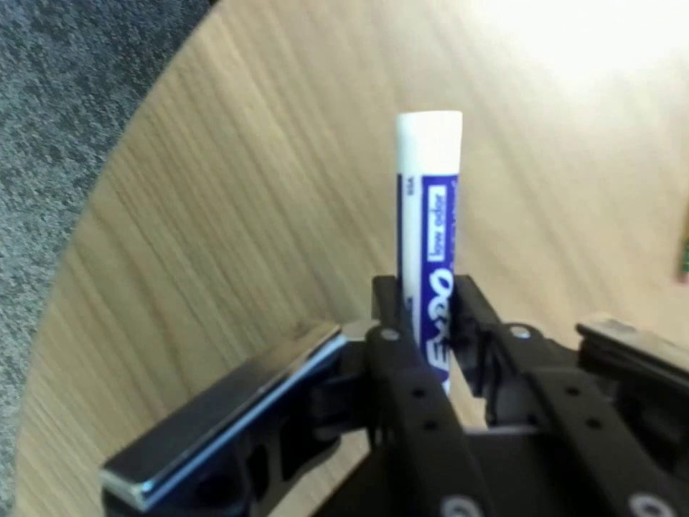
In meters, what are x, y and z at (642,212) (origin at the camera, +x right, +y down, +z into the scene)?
(0.124, -0.019, 0.222)

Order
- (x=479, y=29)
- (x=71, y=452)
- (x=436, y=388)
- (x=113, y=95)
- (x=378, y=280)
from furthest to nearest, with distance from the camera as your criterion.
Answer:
(x=113, y=95) → (x=71, y=452) → (x=479, y=29) → (x=378, y=280) → (x=436, y=388)

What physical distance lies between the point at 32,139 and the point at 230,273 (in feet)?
3.30

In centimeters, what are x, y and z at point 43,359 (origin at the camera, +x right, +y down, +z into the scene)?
(-16.0, 5.4, 27.8)

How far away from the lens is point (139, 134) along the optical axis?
241 millimetres

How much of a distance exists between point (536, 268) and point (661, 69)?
0.09 metres

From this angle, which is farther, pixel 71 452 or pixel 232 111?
pixel 71 452

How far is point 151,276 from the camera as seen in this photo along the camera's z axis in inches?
10.14

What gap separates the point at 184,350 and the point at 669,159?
235mm

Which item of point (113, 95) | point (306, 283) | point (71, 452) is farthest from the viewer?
point (113, 95)

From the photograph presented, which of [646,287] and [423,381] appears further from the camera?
[646,287]

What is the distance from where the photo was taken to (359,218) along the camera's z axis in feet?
0.78

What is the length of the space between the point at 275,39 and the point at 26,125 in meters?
1.03

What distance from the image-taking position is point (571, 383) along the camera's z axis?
0.10m

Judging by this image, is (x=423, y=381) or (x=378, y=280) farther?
(x=378, y=280)

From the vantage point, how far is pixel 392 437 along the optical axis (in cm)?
8.8

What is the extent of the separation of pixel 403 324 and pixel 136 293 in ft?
0.57

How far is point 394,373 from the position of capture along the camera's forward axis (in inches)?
4.12

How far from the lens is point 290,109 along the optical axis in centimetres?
23.0

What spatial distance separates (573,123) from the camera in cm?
21.7

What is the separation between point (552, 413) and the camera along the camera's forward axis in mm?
93

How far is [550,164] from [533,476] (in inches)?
6.47

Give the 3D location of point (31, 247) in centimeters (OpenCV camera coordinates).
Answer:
(-66.0, -2.3, 110.5)
